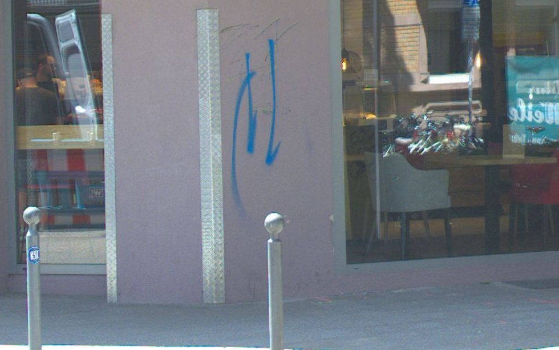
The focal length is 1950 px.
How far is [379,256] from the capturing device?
1479cm

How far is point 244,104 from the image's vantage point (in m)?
13.6

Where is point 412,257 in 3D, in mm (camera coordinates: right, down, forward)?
(1136, 697, 16678)

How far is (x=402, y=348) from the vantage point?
11.6m

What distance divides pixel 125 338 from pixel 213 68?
2.25 meters

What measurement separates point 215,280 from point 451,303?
163cm

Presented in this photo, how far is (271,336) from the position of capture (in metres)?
12.1

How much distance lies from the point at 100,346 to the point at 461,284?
3.36 metres

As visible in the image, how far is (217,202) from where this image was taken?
44.6 ft

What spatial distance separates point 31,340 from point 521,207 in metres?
6.98

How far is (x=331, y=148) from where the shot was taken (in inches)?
548

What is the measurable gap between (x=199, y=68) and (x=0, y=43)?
160cm

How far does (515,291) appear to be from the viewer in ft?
46.0

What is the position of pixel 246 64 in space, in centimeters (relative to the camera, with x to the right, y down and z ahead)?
(-23, -76, 1360)

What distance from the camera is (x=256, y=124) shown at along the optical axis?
13.7m

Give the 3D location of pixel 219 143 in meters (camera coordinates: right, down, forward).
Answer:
(-0.42, -0.22, 13.54)

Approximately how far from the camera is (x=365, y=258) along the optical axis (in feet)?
55.6
